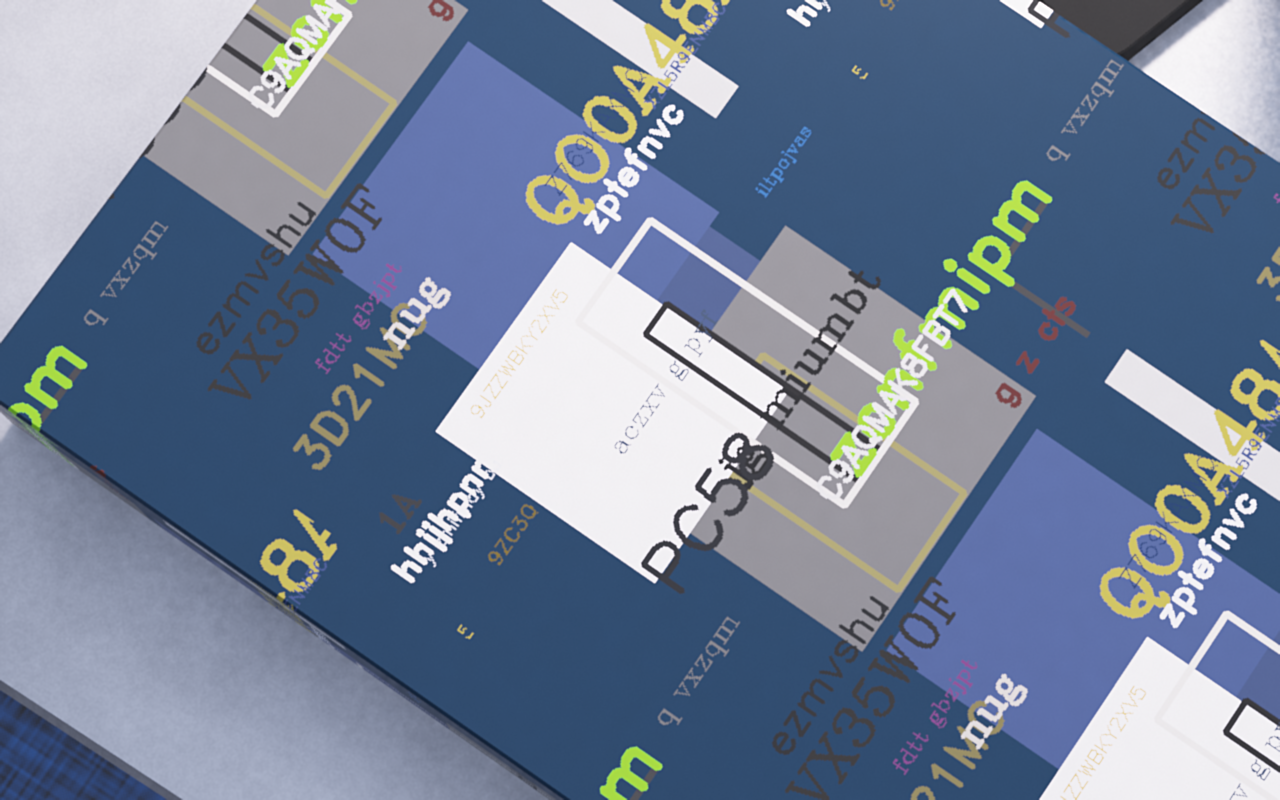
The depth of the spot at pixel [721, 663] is 25.7 inches.
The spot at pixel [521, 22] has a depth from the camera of 26.6 inches.
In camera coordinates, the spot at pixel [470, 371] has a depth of 26.1 inches.
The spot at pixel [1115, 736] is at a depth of 25.7 inches.
